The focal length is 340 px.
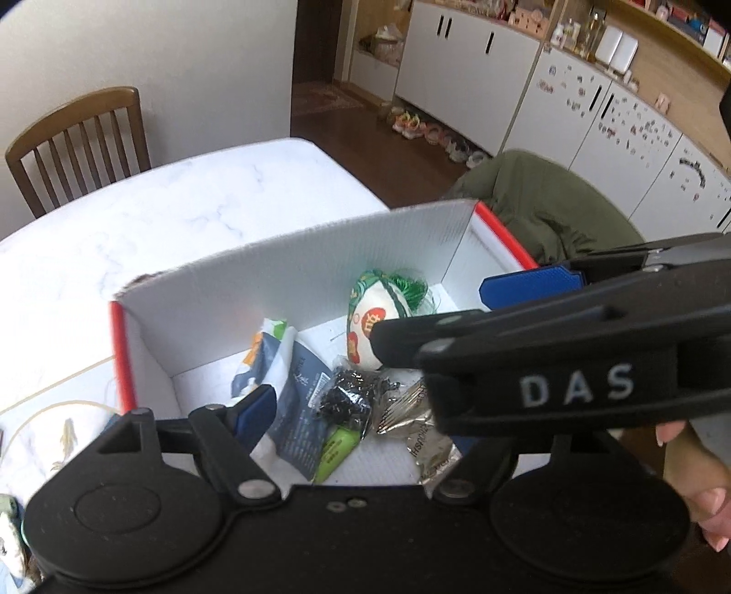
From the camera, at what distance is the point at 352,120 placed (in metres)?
2.125

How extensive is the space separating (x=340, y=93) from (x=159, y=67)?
6.874ft

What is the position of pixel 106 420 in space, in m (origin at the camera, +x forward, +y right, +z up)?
(0.214, -0.210, -0.090)

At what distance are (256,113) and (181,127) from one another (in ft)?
0.915

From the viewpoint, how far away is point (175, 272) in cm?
17.7

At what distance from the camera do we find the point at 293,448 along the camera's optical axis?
7.66 inches

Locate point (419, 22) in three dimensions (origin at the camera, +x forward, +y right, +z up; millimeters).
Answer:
(1602, 391, 1894)

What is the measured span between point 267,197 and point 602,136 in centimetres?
159.9

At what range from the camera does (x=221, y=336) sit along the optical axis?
24.2cm

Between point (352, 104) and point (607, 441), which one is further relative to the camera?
point (352, 104)

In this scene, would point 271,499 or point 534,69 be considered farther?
point 534,69

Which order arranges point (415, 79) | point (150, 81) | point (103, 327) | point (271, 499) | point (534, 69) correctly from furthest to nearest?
point (415, 79), point (534, 69), point (150, 81), point (103, 327), point (271, 499)

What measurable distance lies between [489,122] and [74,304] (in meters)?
2.035

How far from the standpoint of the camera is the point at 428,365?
0.211ft

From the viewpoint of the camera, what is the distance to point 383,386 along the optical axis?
0.249 m

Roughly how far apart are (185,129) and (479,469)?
1238 millimetres

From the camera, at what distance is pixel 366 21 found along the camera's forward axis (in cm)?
200.8

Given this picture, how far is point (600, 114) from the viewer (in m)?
1.078

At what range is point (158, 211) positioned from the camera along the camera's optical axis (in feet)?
1.156

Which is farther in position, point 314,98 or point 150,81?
point 314,98

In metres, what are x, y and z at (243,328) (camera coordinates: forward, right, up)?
(0.247, -0.088, -0.012)

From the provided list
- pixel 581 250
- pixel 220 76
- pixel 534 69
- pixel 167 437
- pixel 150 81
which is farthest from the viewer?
pixel 534 69

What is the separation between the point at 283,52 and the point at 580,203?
103.1 centimetres
